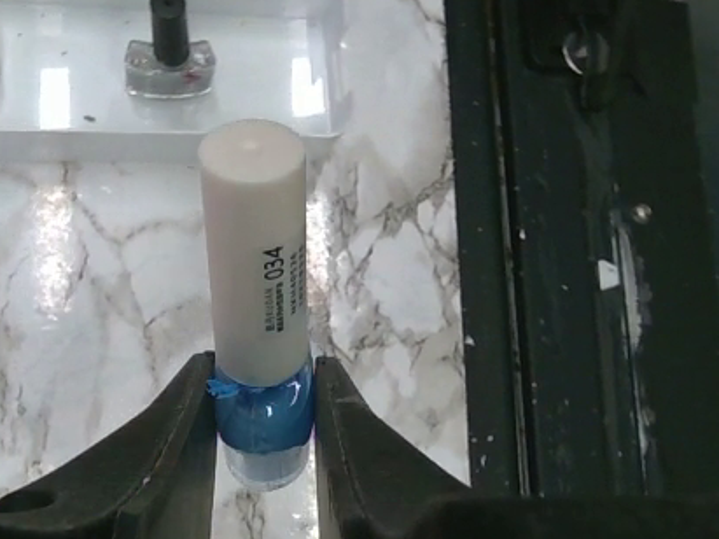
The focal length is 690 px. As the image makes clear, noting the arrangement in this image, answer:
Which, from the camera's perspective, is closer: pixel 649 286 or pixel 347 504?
pixel 347 504

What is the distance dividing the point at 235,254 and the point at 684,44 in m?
0.43

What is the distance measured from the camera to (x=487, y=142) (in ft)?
1.30

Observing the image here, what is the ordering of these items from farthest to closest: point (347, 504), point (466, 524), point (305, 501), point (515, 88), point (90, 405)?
point (515, 88) > point (305, 501) > point (90, 405) > point (347, 504) > point (466, 524)

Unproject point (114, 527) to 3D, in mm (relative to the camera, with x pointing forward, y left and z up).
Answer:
(62, 23, -24)

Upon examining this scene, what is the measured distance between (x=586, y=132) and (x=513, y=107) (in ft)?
0.15

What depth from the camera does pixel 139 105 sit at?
32.7 cm

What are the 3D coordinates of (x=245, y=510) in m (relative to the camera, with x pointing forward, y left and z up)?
(0.310, 0.053, -0.111)

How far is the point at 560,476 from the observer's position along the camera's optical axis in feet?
1.19

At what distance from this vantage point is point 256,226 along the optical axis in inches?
3.62

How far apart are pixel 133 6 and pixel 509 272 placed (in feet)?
0.78

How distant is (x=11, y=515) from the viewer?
65 millimetres

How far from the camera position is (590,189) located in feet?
1.31

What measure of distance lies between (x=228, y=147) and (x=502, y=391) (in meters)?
0.30

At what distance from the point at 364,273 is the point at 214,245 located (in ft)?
0.83

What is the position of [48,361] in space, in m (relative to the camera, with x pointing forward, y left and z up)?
(0.294, 0.140, -0.041)

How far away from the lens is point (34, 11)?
12.54 inches

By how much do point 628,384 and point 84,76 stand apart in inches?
12.81

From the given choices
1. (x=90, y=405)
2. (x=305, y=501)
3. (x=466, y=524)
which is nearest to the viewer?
(x=466, y=524)

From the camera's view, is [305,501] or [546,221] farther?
[546,221]

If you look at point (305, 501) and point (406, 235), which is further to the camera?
point (406, 235)

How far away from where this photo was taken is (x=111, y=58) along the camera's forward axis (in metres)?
0.33

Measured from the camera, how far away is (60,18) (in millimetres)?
322
